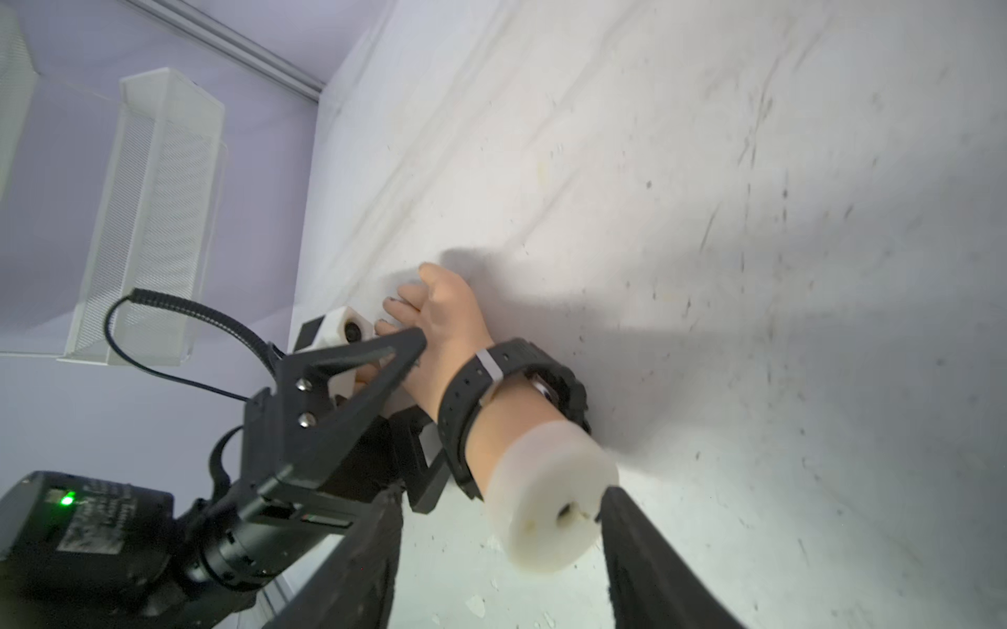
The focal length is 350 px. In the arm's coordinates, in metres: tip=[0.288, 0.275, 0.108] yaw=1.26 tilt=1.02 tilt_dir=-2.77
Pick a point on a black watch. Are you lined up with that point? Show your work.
Black watch: at (515, 357)
Where the gripper would land, going straight down: (587, 486)
Error right in the picture: about -0.033 m
Error up in the picture: about 0.046 m
Picture right, in the arm's axes = (cos(yaw), sin(yaw)) = (cos(1.26), sin(1.26)) = (0.306, 0.952)
Picture up, in the arm's axes = (-sin(yaw), cos(yaw)) = (-0.952, 0.306)
Move = error right * picture right + error up * picture up = -0.033 * (0.306, 0.952) + 0.046 * (-0.952, 0.306) = (-0.054, -0.017) m
Target = tip + move = (0.288, 0.275) + (-0.054, -0.017) = (0.234, 0.258) m
Distance to move = sqrt((-0.054)^2 + (-0.017)^2) = 0.057 m
Lined up (within 0.02 m)? 0.057 >= 0.02, so no
